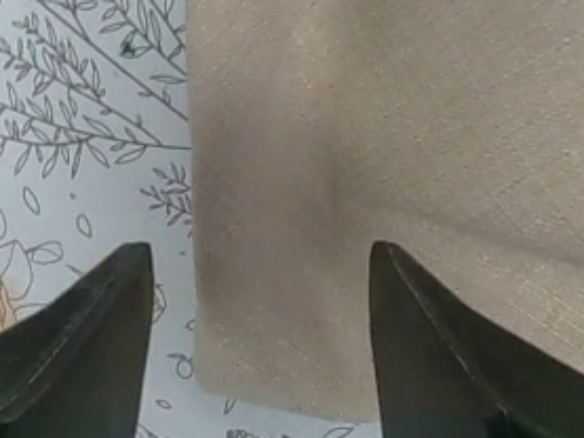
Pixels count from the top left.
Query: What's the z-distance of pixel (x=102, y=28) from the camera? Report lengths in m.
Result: about 0.190 m
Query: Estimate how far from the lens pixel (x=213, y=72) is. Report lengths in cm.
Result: about 18.0 cm
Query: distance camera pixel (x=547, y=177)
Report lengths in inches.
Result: about 6.9 in
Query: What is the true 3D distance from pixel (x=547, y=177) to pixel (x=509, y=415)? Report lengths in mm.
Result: about 109 mm
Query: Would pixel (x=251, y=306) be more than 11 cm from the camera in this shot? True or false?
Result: true
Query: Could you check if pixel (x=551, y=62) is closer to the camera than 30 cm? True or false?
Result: true
